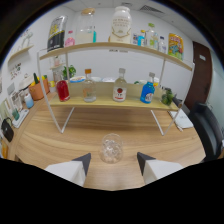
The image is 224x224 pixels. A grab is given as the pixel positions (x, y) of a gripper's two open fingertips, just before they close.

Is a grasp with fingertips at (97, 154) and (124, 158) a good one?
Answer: No

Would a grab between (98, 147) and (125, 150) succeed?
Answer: Yes

